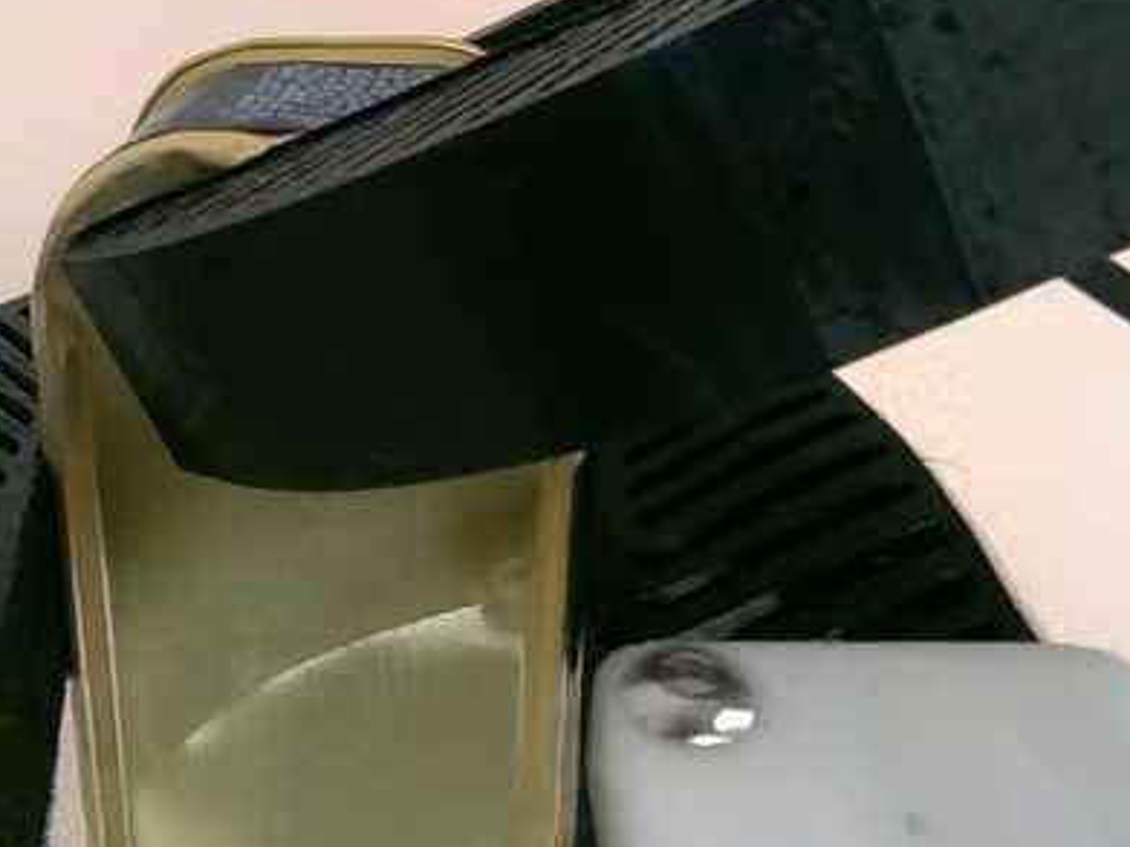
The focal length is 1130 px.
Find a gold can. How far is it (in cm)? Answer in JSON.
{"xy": [330, 692], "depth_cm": 11.0}
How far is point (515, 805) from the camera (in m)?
0.114
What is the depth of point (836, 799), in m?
0.060
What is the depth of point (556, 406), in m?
0.082
